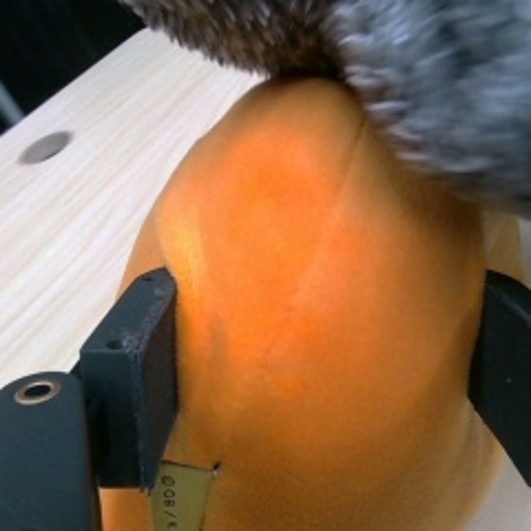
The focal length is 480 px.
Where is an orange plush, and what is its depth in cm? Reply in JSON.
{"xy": [319, 248], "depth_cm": 7.8}
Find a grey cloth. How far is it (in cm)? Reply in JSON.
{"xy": [505, 120], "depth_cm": 7.5}
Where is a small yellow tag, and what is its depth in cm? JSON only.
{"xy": [180, 492], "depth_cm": 8.3}
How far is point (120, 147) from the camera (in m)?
0.39
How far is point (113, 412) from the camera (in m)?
0.07
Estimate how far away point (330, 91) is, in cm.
8.6
